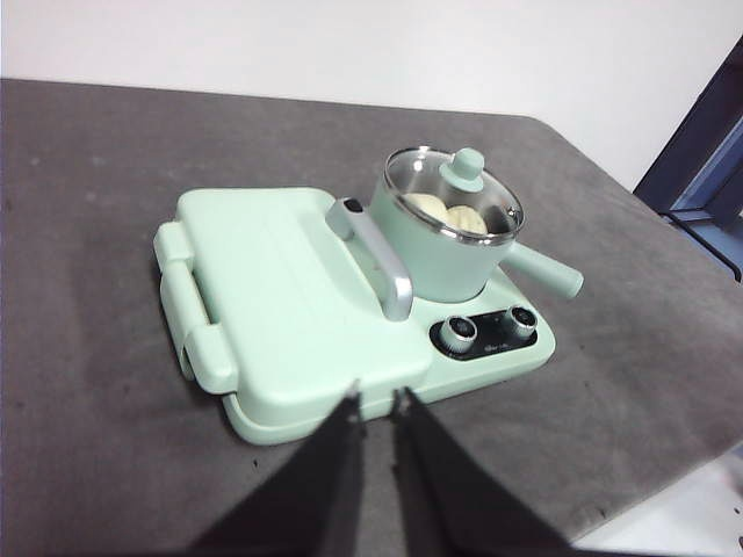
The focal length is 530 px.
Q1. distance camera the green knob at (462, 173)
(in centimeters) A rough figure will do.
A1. About 52 centimeters

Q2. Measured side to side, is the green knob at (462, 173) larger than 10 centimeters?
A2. No

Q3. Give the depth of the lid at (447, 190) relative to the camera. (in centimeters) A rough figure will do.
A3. About 53 centimeters

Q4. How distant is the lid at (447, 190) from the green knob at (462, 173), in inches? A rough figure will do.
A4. About 1 inch

